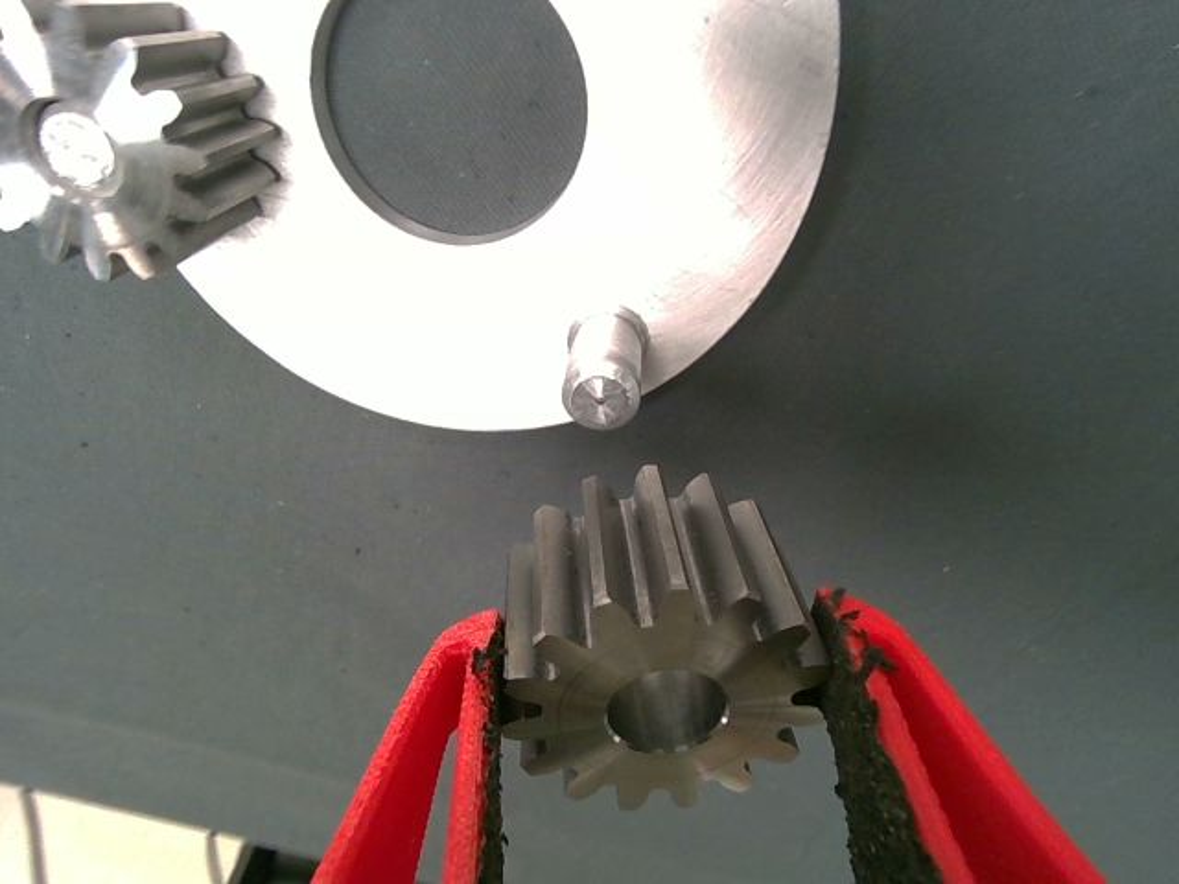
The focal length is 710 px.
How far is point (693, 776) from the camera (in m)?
0.096
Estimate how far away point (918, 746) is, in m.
0.073
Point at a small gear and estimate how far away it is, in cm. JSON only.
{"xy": [665, 645], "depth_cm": 8.4}
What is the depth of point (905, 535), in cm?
17.9
